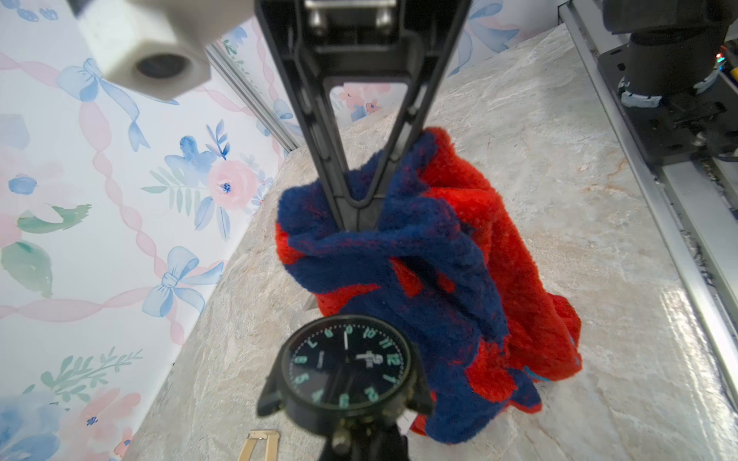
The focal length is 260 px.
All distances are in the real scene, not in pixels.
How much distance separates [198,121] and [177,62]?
637mm

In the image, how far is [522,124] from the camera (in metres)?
0.36

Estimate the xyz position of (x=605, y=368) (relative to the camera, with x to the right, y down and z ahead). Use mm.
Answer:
(177, 91, 188)

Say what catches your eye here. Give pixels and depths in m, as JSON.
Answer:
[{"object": "watch", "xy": [345, 368], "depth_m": 0.066}, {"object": "cloth", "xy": [439, 288], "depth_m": 0.109}]

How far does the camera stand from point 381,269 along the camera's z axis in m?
0.11

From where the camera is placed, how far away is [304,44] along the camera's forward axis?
0.270 feet

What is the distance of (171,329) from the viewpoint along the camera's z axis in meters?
0.53

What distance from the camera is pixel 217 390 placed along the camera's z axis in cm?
39.5

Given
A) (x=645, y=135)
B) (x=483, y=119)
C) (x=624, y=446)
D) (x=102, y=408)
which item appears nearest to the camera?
(x=624, y=446)

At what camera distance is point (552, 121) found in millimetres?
335

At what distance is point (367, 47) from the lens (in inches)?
3.28

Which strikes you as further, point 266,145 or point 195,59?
point 266,145

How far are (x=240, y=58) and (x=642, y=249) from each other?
2.738 ft

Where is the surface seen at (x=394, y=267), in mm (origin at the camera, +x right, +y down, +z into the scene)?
(12, 12, 104)

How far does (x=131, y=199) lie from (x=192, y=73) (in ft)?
1.79

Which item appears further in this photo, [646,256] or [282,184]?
[282,184]

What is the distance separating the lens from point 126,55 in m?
0.09

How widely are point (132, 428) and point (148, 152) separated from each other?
495mm
